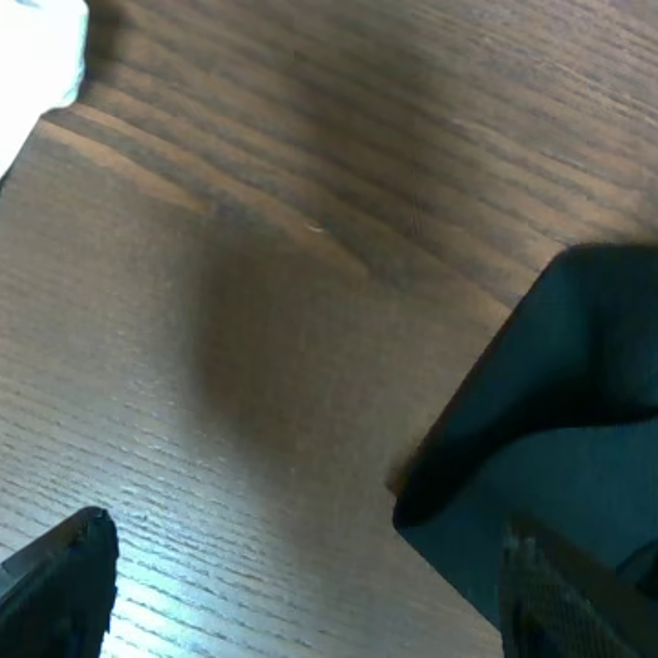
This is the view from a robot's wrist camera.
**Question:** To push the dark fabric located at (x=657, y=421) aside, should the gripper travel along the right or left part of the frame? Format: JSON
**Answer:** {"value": "right"}

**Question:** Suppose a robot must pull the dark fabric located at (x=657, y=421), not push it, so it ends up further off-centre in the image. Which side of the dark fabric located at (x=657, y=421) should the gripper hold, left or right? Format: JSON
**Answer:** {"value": "right"}

